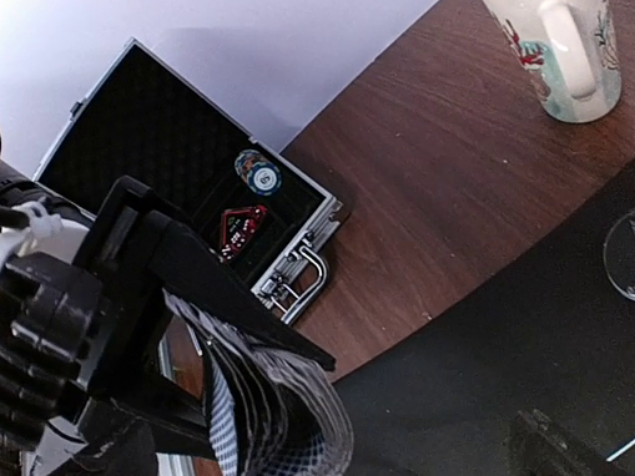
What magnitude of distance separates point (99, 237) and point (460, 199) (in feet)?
0.91

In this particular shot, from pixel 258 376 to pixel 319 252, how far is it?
29.7 cm

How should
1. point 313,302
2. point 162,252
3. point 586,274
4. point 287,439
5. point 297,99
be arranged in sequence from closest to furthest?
point 287,439 < point 162,252 < point 586,274 < point 313,302 < point 297,99

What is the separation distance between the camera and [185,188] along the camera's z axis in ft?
1.75

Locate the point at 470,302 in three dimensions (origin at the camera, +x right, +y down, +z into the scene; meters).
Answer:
(0.106, 0.045, 0.278)

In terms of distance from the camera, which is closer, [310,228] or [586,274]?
[586,274]

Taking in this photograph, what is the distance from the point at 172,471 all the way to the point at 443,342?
32.0 cm

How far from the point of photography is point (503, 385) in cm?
23.7

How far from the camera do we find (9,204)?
0.472 feet

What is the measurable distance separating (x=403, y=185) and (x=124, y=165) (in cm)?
32.8

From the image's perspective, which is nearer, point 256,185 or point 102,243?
point 102,243

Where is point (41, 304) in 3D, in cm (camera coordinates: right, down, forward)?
(-5.0, 1.2, 6.5)

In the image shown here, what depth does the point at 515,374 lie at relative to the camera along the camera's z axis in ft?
0.77

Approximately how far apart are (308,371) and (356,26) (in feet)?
1.80

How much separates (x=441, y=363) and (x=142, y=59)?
423 millimetres

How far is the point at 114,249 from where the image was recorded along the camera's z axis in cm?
13.9

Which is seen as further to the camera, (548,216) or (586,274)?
(548,216)

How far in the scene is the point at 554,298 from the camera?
0.789 feet

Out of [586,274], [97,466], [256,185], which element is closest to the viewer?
[97,466]

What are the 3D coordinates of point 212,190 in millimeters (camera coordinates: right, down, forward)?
(-138, -62, 544)

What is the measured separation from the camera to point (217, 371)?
11.8 centimetres

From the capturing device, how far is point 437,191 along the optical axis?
0.35 metres

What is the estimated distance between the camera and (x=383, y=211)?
15.05 inches
